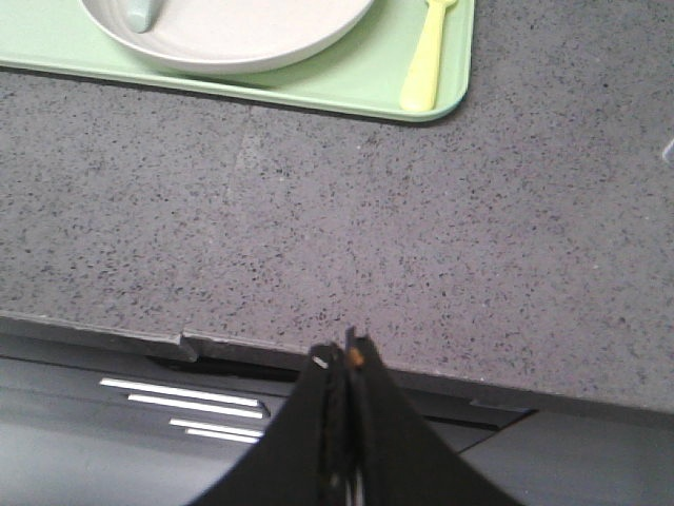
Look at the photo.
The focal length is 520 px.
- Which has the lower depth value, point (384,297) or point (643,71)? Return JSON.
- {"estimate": "point (384,297)"}
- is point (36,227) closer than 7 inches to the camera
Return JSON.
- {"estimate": false}
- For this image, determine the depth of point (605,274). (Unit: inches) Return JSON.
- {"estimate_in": 11.4}
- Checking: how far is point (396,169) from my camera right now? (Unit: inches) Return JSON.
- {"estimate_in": 12.7}
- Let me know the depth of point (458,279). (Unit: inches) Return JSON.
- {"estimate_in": 11.3}
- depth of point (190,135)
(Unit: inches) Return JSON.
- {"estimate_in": 13.2}
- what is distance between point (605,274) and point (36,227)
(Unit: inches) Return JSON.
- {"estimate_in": 12.8}
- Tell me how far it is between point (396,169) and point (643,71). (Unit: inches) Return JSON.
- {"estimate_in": 7.6}
